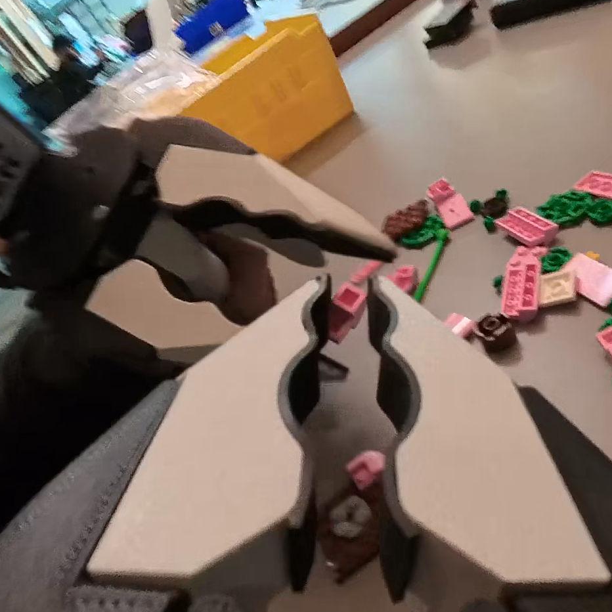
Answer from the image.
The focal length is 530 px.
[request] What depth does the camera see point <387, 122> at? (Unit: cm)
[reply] 51.1
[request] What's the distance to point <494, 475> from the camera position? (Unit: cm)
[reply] 7.4
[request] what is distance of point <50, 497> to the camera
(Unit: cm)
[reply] 7.6
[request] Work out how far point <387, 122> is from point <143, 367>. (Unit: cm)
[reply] 40.5
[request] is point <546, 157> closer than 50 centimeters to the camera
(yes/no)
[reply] Yes.
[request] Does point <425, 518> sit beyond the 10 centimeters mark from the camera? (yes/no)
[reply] No.
